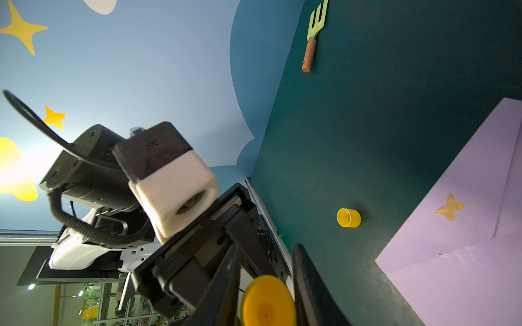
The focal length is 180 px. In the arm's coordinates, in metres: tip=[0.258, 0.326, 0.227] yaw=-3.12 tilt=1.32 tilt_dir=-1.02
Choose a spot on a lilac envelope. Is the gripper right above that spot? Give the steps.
Lilac envelope: pixel (450, 259)
Where the gripper would land: (463, 263)
Offset right in the picture ≈ -0.009 m
Offset up in the picture ≈ 0.003 m
Picture right, in the arm's axes = (cos(yaw), sin(yaw)) = (cos(-3.12), sin(-3.12)) = (-1.000, -0.022)
Picture up, in the arm's axes = (-sin(yaw), cos(yaw)) = (0.022, -1.000)
Move = offset right × picture right + offset up × picture up = -0.009 × (-1.000, -0.022) + 0.003 × (0.022, -1.000) = (0.009, -0.003) m
Goal = tip + move = (0.258, 0.326) + (0.009, -0.003) = (0.267, 0.323) m
Length of the move = √(0.009² + (-0.003)²) = 0.009 m
Lined up (within 0.02 m)? 0.009 < 0.02, so yes
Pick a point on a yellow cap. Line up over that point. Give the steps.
Yellow cap: pixel (267, 302)
Where the gripper would land: (463, 263)
Offset right in the picture ≈ 0.016 m (measured parallel to the ground, though from here the point appears left of the landing spot)
Offset up in the picture ≈ -0.015 m
Picture right, in the arm's axes = (cos(yaw), sin(yaw)) = (cos(-3.12), sin(-3.12)) = (-1.000, -0.022)
Picture up, in the arm's axes = (-sin(yaw), cos(yaw)) = (0.022, -1.000)
Move = offset right × picture right + offset up × picture up = 0.016 × (-1.000, -0.022) + (-0.015) × (0.022, -1.000) = (-0.016, 0.015) m
Goal = tip + move = (0.258, 0.326) + (-0.016, 0.015) = (0.242, 0.341) m
Length of the move = √((-0.016)² + 0.015²) = 0.022 m
Already lined up (within 0.02 m)? 0.022 ≥ 0.02, so no
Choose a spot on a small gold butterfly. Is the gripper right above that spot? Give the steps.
Small gold butterfly: pixel (452, 206)
Where the gripper would land: (463, 263)
Offset right in the picture ≈ 0.012 m (measured parallel to the ground, though from here the point appears left of the landing spot)
Offset up in the picture ≈ 0.050 m
Picture right, in the arm's axes = (cos(yaw), sin(yaw)) = (cos(-3.12), sin(-3.12)) = (-1.000, -0.022)
Picture up, in the arm's axes = (-sin(yaw), cos(yaw)) = (0.022, -1.000)
Move = offset right × picture right + offset up × picture up = 0.012 × (-1.000, -0.022) + 0.050 × (0.022, -1.000) = (-0.011, -0.050) m
Goal = tip + move = (0.258, 0.326) + (-0.011, -0.050) = (0.247, 0.276) m
Length of the move = √((-0.011)² + (-0.050)²) = 0.051 m
Lined up (within 0.02 m)? 0.051 ≥ 0.02, so no
